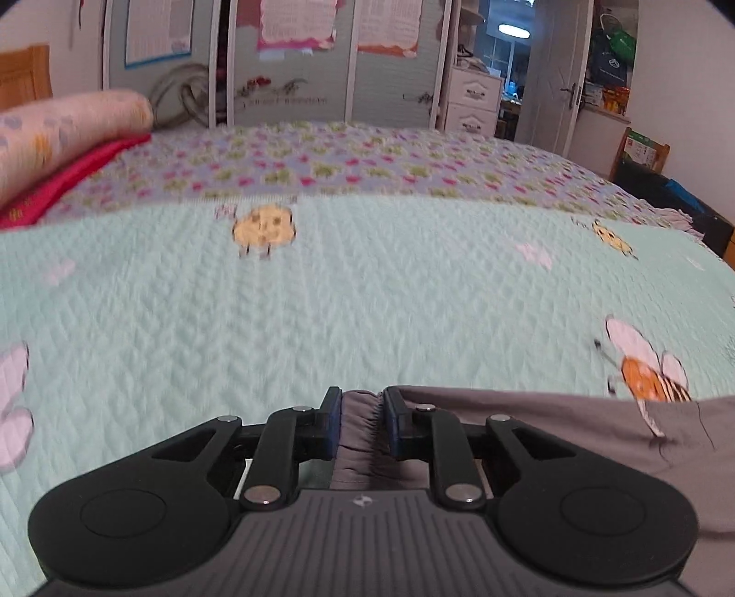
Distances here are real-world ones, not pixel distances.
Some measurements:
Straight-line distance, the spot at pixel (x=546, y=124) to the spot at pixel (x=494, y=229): 104 in.
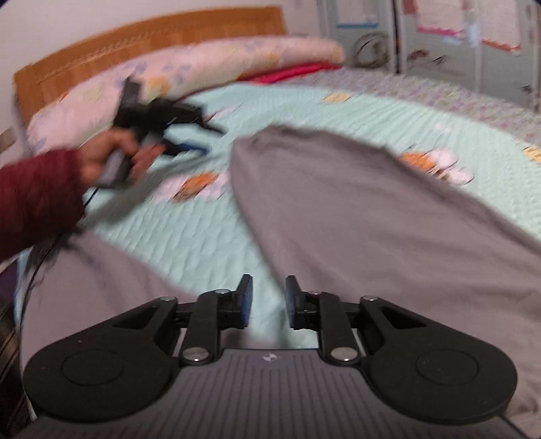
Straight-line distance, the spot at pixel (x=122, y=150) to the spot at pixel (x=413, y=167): 15 in.
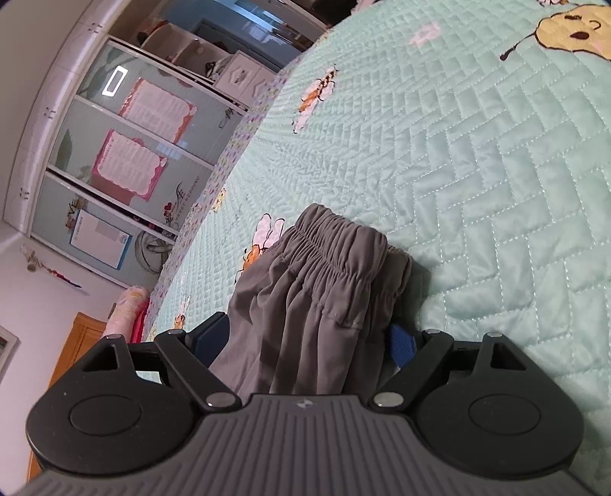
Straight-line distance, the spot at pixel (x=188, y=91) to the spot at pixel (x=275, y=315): 100 in.
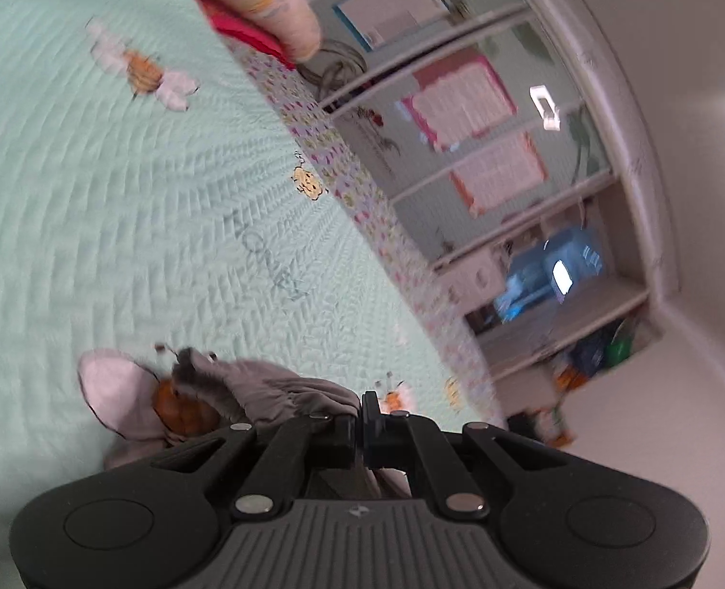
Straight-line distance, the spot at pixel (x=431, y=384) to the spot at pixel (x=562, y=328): 98 in.
